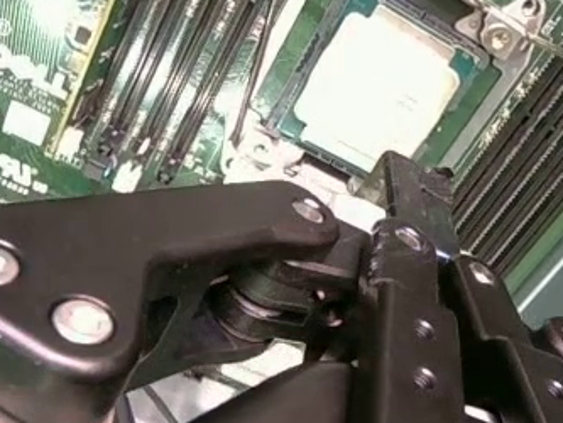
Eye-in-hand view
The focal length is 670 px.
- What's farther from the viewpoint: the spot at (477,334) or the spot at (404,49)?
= spot at (404,49)
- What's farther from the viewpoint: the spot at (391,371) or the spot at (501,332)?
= spot at (501,332)
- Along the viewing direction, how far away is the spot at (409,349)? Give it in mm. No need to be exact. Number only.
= 87
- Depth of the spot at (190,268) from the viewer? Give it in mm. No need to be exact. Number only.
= 93
